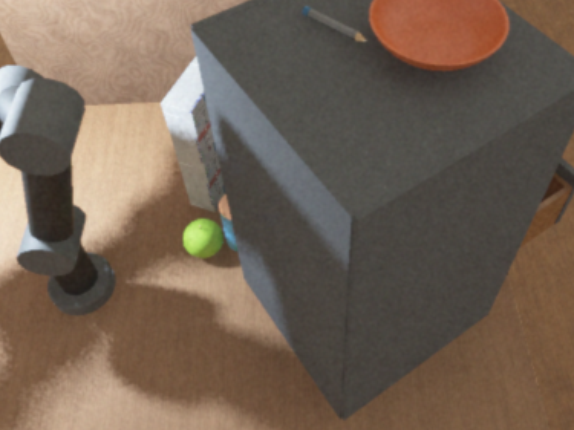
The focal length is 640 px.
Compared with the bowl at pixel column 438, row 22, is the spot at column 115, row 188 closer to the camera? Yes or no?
no
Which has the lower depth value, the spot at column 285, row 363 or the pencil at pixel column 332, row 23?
the pencil at pixel column 332, row 23
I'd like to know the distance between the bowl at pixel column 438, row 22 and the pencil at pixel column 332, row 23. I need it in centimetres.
approx. 12 cm
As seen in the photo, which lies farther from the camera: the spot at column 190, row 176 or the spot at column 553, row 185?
the spot at column 190, row 176
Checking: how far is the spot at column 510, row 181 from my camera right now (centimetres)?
approx. 72 cm
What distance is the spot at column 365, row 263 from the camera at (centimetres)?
approx. 64 cm
